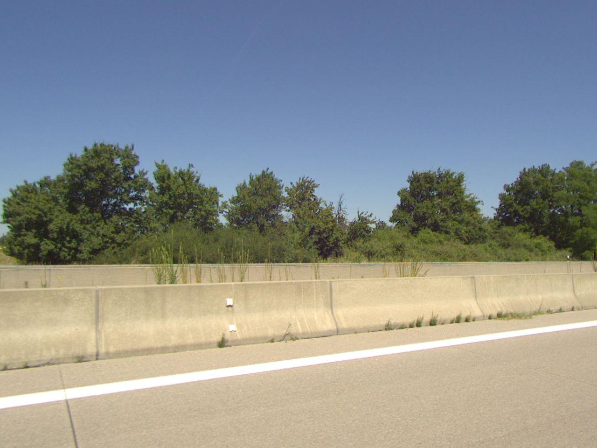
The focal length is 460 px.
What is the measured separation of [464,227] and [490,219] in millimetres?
13830

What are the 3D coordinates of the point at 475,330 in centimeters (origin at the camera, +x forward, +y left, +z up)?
(751, -291, -168)

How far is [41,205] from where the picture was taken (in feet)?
94.6

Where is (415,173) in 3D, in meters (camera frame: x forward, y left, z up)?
(52.95, -13.49, 5.50)

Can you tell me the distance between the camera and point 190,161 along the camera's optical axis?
38.1m

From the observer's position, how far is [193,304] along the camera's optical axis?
6273mm

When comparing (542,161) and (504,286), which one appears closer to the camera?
(504,286)

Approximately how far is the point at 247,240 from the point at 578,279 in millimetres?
23747

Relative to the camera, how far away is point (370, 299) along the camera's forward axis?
25.7 feet

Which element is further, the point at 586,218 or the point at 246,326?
the point at 586,218

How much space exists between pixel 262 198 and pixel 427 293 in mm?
33427

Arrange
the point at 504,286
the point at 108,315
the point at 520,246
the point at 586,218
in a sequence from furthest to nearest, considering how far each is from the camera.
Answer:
the point at 586,218 → the point at 520,246 → the point at 504,286 → the point at 108,315

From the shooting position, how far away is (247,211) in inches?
1619

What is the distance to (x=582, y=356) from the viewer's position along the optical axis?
5.96 m

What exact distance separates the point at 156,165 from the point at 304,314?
3310 cm

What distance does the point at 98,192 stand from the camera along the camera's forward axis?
31.4 meters

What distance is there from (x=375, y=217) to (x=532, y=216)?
26491mm

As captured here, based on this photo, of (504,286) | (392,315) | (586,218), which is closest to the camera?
(392,315)

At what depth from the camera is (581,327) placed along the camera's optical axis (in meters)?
8.03

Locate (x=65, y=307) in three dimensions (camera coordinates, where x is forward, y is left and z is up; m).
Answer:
(5.47, 2.79, -0.96)

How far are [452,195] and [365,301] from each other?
4589 centimetres

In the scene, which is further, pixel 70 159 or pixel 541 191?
pixel 541 191

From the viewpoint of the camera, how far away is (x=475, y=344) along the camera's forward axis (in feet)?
21.6
